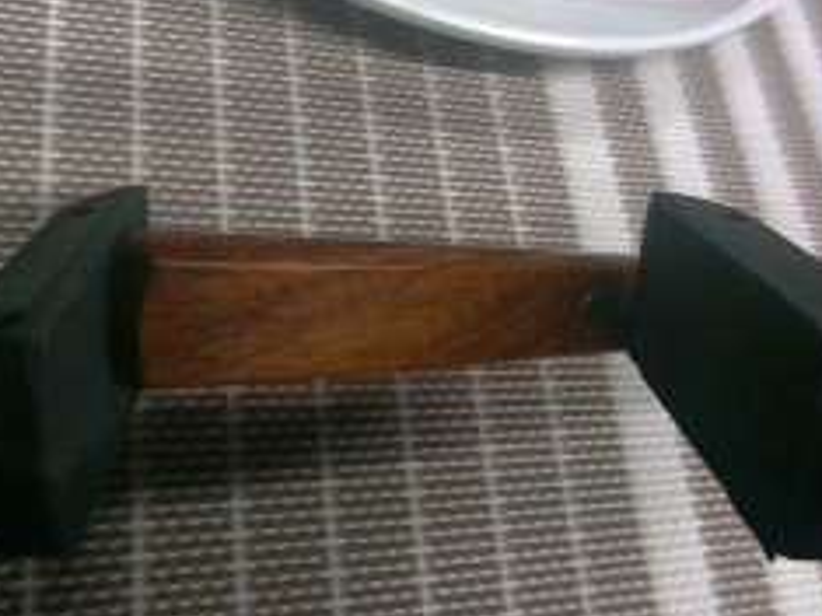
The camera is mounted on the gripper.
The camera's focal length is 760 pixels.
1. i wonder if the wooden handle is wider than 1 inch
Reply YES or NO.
NO
